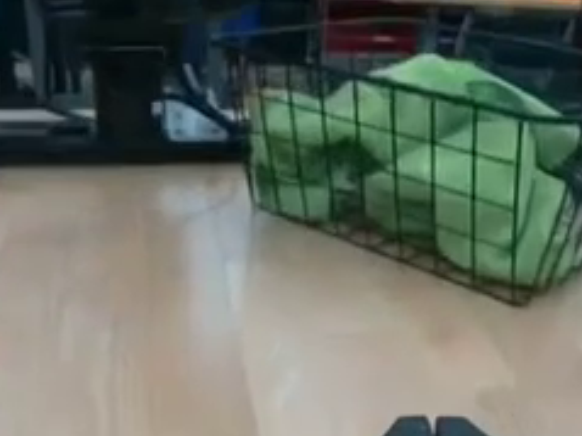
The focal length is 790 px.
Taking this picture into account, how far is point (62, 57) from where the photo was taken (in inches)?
25.45

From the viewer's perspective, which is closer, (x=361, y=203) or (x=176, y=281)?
(x=176, y=281)

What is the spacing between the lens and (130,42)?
2.179 ft

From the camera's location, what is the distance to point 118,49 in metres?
0.666

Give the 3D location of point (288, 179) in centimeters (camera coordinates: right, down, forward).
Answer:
(-0.1, -2.7, 57.1)

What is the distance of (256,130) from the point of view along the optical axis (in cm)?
57.2

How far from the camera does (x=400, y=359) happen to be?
1.335 ft

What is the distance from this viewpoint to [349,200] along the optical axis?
1.829 ft

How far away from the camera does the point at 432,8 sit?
2.826 meters

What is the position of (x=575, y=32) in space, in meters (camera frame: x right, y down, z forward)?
(1.302, -0.840, 3.610)

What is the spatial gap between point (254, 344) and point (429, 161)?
179 millimetres

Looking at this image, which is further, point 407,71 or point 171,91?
point 171,91

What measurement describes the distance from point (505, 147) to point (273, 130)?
6.26 inches

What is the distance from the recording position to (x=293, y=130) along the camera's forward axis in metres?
0.550

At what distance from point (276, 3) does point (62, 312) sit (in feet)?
0.819

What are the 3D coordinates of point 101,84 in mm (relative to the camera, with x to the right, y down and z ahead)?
(-151, -106, 670)

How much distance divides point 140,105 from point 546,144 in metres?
0.335

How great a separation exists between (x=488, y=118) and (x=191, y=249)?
0.217m

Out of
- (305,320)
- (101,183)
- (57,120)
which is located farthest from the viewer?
(57,120)

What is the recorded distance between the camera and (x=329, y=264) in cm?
51.5

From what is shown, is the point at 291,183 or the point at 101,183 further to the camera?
the point at 101,183

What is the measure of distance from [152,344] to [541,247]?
238 millimetres

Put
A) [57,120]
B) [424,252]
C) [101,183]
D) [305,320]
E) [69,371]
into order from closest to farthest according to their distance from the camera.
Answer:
[69,371] < [305,320] < [424,252] < [101,183] < [57,120]
